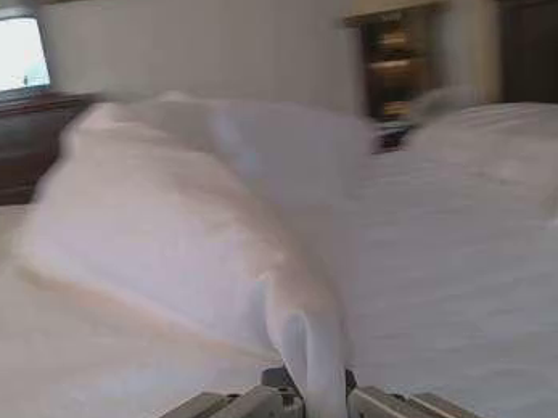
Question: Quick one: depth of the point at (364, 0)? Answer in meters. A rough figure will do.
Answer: 2.47

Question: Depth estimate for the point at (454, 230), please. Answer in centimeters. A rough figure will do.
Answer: 112

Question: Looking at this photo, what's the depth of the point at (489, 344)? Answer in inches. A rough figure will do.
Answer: 27

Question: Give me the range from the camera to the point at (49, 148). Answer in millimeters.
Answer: 3173

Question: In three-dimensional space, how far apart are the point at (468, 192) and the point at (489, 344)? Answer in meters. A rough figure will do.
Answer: 0.74

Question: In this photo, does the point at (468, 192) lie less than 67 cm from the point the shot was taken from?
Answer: No.

